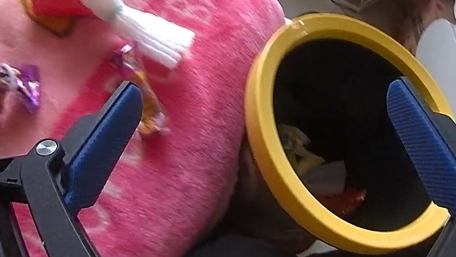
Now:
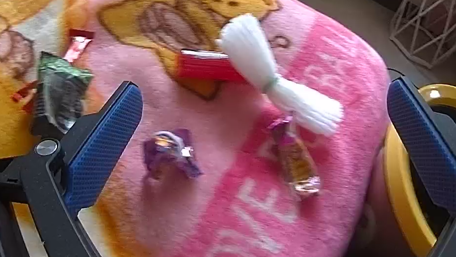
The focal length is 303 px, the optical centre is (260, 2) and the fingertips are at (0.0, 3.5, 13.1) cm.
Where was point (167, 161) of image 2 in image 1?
[1, 92]
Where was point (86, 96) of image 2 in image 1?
out of view
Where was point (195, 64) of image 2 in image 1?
[44, 0]
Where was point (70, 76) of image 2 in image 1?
out of view
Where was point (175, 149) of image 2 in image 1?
[7, 79]
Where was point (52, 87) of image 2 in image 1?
out of view
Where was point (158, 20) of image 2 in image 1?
out of view
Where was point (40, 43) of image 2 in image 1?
out of view
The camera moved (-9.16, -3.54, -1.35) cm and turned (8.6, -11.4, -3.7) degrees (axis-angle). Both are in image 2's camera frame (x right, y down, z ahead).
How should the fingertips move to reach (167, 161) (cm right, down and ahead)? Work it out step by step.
In image 1: (1, 92)
Lens distortion: too large to triangulate
Depth ~ 18.5 cm
Right of the camera ~ -6.6 cm
Down from the camera ~ 11.2 cm
Offset = (right, down, depth) - fingertips = (-6.6, 11.2, 18.5) - (0.0, 3.5, 13.1) = (-6.6, 7.7, 5.4) cm
Would closing now pinch that exact spot? no
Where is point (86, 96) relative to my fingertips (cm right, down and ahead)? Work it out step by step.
In image 1: out of view, so can't triangulate
Depth ~ 22.4 cm
Right of the camera ~ -15.2 cm
Down from the camera ~ 8.2 cm
Offset = (right, down, depth) - fingertips = (-15.2, 8.2, 22.4) - (0.0, 3.5, 13.1) = (-15.2, 4.7, 9.3) cm
Would closing now pinch that exact spot? no
